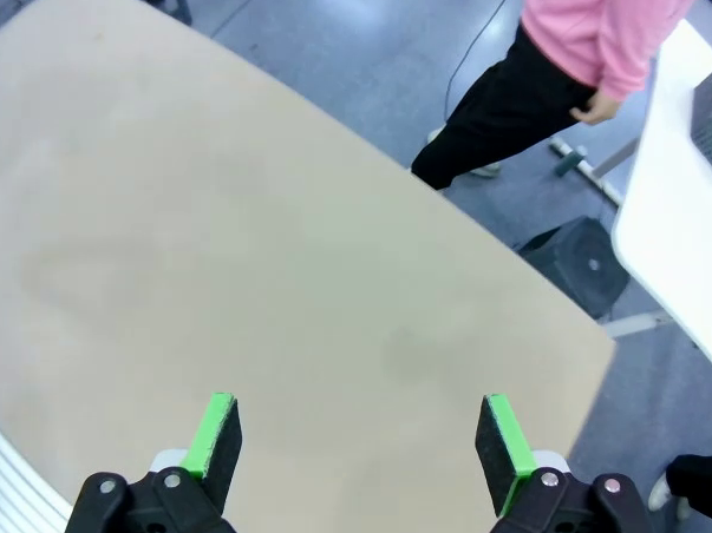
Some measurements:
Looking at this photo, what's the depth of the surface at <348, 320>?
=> 48.5cm
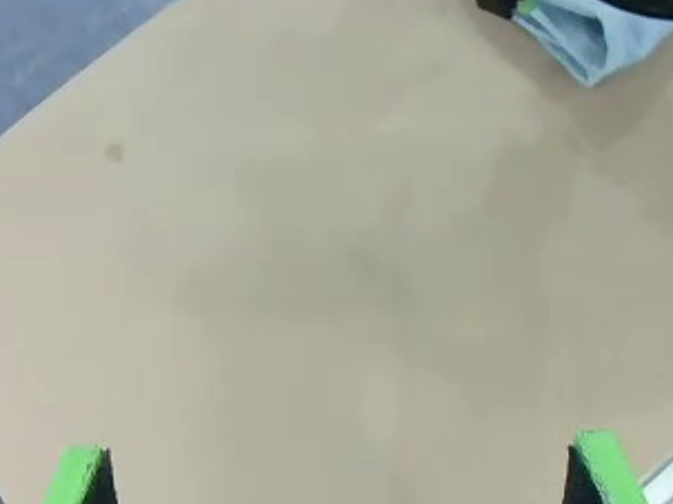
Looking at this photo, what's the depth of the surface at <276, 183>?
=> 68.0cm
